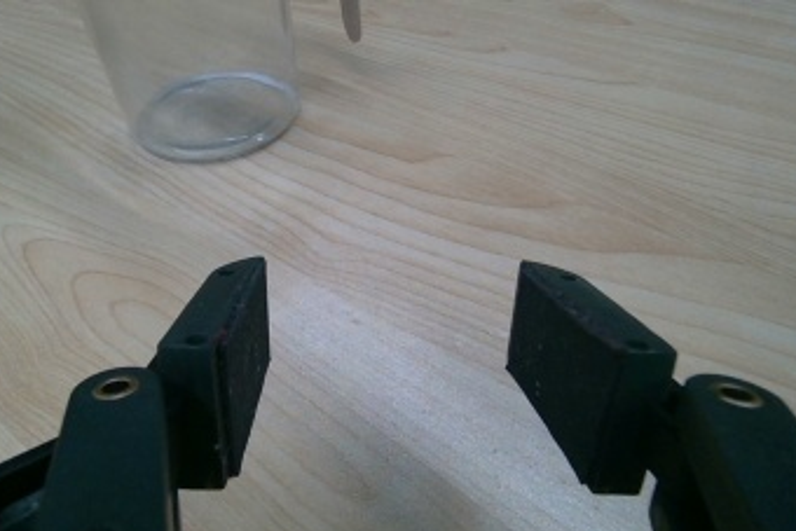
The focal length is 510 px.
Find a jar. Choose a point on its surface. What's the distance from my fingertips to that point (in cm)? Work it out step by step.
Where the fingertips would meet: at (388, 310), depth: about 11.2 cm
Jar: at (197, 80), depth: about 18.0 cm
Forward = object depth - fingertip depth = 18.0 - 11.2 = 6.8 cm
Right of the fingertips: about -6.2 cm
Down from the fingertips: about -7.8 cm
Straight-line distance = sqrt(forward^2 + right^2 + down^2) = sqrt(6.8^2 + (-6.2)^2 + (-7.8)^2) = 12.1 cm
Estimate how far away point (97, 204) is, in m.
0.200
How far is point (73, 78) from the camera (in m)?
0.264
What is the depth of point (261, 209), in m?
0.195
